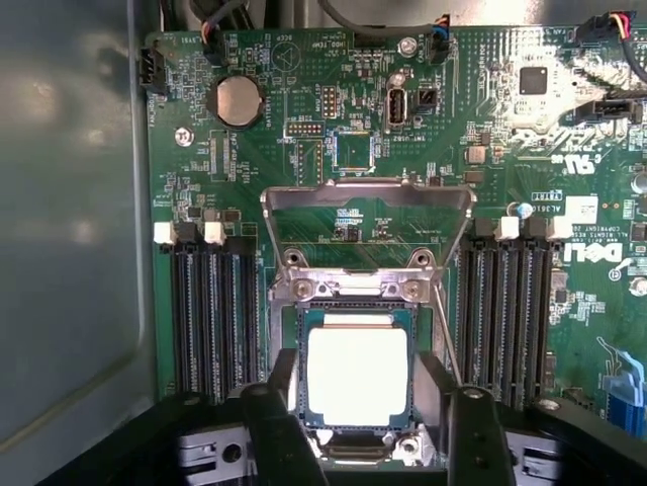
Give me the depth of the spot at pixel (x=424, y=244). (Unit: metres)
0.170 m, roughly.
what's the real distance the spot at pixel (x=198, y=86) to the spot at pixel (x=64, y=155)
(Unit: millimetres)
About 66 mm.
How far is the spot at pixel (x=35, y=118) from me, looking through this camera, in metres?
Close to 0.111 m.
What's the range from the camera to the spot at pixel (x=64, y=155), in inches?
It's roughly 4.8 in from the lens.
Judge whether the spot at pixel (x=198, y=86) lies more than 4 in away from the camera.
yes
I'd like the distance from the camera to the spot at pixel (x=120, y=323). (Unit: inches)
Roughly 6.2 in.
